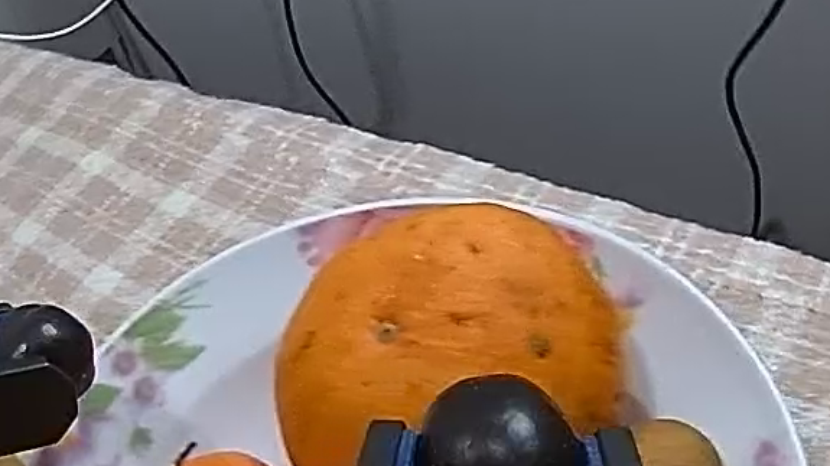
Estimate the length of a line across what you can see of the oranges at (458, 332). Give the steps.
Real size ~ 7.0 cm
Opposite edges: (274, 387), (606, 290)
Size in pixels = sqrt((606 - 274)**2 + (387 - 290)**2) = 346 px
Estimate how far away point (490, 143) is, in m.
0.507
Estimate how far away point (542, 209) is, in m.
0.263
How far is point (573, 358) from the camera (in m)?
0.165
